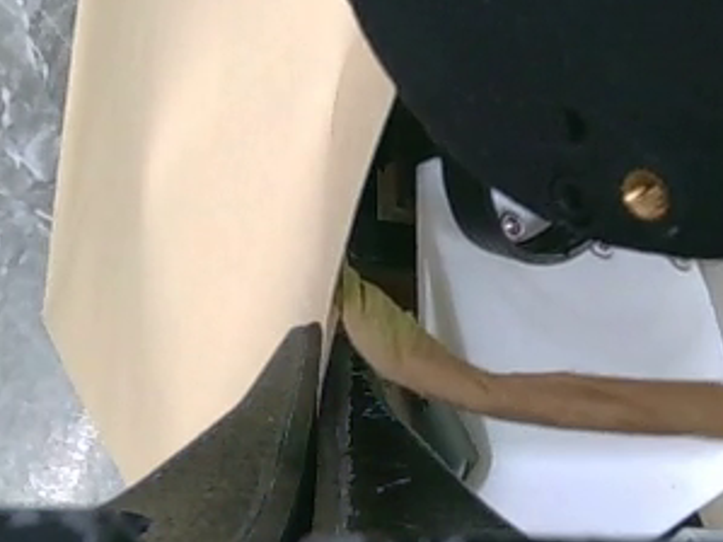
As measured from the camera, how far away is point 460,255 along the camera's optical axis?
15.0cm

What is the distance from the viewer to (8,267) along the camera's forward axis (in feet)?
1.376

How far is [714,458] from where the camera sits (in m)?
0.151

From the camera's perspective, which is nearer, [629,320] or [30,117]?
[629,320]

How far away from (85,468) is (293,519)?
0.357m

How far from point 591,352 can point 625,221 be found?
0.282 feet

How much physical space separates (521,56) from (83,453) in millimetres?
382

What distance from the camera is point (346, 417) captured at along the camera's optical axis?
0.107 m

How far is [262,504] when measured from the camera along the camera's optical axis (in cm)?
8.2

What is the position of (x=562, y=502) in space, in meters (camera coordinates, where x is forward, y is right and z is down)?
(0.141, 0.030, 0.034)

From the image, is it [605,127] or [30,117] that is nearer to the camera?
[605,127]

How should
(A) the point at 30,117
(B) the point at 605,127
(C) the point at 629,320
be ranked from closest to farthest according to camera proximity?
(B) the point at 605,127, (C) the point at 629,320, (A) the point at 30,117

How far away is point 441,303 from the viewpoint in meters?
0.147

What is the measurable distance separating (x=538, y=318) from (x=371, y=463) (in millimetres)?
64

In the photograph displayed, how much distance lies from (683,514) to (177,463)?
0.302 ft

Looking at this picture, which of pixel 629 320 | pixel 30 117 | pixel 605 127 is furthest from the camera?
pixel 30 117

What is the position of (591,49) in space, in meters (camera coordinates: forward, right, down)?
(0.064, 0.016, -0.015)

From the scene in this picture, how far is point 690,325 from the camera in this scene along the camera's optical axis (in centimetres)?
16.2

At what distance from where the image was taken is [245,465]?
9.2cm

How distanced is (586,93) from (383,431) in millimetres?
48

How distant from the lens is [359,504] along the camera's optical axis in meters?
0.083

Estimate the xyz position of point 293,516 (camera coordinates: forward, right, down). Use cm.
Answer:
(8.1, -0.6, 2.1)
